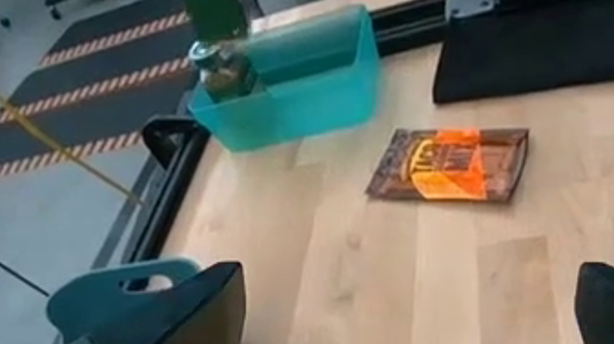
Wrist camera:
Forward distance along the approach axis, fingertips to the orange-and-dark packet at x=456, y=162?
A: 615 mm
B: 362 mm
B
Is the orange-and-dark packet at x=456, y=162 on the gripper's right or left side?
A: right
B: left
A
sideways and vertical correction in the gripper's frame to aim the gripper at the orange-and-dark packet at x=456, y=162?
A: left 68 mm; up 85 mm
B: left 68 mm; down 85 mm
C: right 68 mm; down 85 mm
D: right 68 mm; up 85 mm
C
